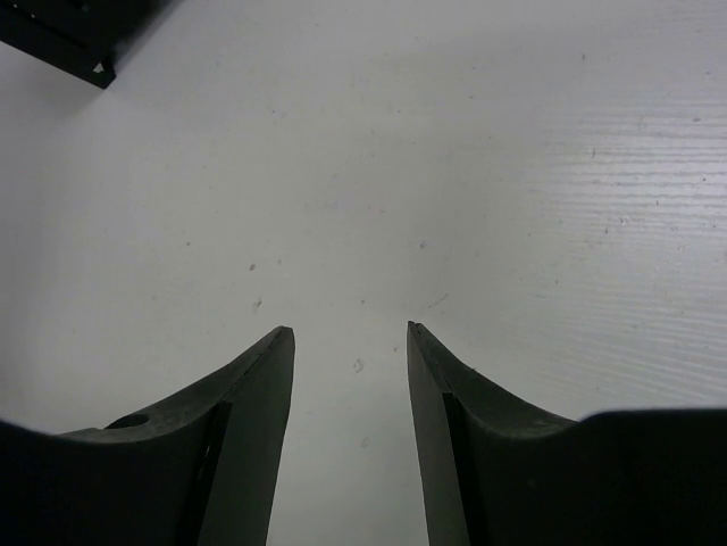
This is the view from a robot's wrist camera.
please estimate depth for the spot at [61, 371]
41.6 centimetres

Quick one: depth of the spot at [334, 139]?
30.0 centimetres

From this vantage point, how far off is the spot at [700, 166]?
20.6 centimetres

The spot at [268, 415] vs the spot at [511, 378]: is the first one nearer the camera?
yes

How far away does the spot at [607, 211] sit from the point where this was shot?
22.2 centimetres

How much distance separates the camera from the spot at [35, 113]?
48.1 centimetres

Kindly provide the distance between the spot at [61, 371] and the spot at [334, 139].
34.0 centimetres

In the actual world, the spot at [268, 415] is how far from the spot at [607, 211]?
19.3 centimetres

